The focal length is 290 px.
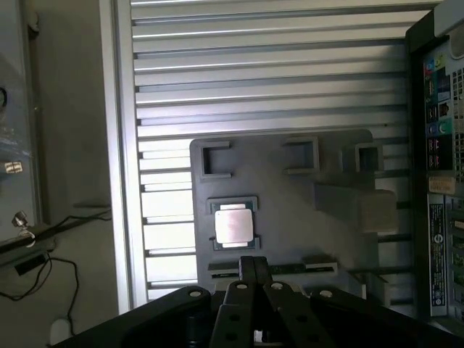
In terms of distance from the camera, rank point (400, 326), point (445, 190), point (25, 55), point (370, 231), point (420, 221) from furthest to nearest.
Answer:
1. point (25, 55)
2. point (420, 221)
3. point (445, 190)
4. point (370, 231)
5. point (400, 326)

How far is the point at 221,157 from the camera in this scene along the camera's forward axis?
13.13 inches

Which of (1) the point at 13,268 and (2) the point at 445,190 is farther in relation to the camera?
(1) the point at 13,268

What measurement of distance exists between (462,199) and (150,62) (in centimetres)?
37.5

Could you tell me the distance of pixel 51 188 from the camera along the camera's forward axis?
1.146 metres

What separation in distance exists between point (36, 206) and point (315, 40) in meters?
1.119

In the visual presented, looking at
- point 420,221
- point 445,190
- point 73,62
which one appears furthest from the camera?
point 73,62

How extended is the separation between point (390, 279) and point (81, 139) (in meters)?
1.162

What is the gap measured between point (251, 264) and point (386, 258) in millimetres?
279

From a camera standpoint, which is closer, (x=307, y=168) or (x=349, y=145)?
(x=307, y=168)

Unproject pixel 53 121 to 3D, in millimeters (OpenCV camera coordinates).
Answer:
(-722, -226, 1144)

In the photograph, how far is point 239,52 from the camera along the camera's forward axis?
337 millimetres

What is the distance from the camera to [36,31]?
112.6 cm

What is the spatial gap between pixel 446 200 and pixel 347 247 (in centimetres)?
12.0

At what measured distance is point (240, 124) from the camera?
0.338 metres

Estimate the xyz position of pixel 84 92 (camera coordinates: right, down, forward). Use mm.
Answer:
(-593, -342, 1141)

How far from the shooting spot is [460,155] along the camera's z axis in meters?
0.272

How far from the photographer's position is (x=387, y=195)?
0.640 feet

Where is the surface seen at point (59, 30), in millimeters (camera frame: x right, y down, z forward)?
(-696, -596, 1142)

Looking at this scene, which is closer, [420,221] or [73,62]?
[420,221]

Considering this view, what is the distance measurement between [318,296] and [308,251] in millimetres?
246

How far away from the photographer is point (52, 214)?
1.150 meters

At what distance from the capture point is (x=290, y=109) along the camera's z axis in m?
0.338
